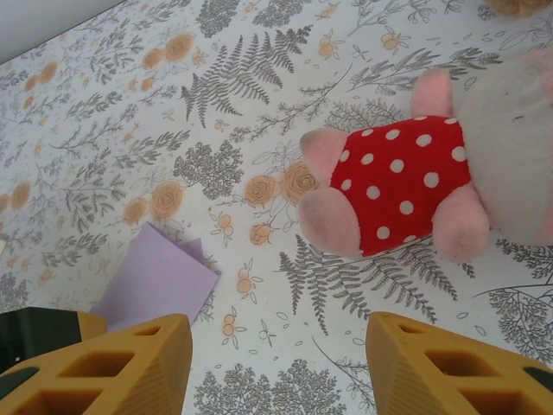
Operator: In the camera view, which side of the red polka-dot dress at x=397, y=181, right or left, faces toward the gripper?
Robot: left
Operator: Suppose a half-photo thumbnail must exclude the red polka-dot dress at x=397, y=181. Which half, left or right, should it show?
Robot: left
